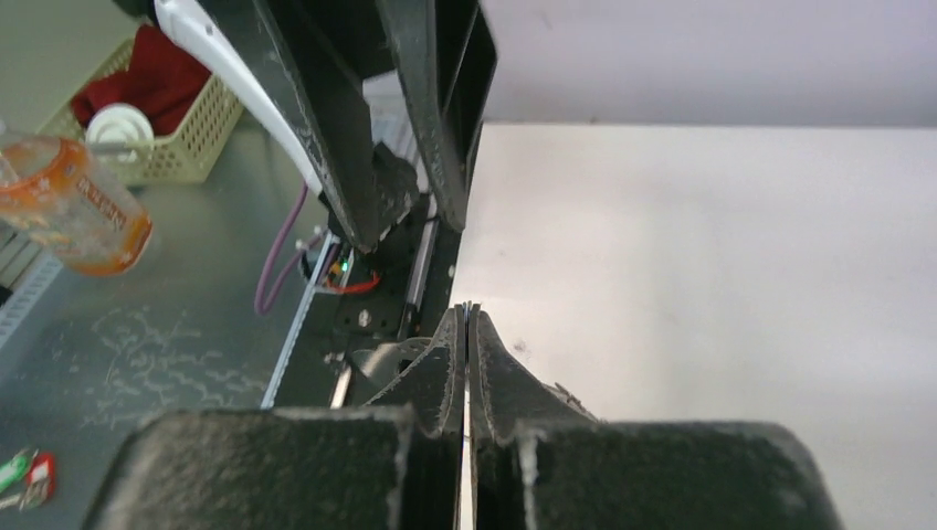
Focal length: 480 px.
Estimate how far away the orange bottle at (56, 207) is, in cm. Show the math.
Actual size ≈ 10.5 cm
Edge pixels: (33, 240), (93, 158)
Apparent size = √((93 - 33)² + (240 - 158)²) = 102 px
Distance = focal length × actual size / apparent size = 480 × 10.5 / 102 = 49.4 cm
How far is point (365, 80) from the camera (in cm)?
19.2
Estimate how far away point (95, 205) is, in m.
0.51
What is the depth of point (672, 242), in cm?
53.2
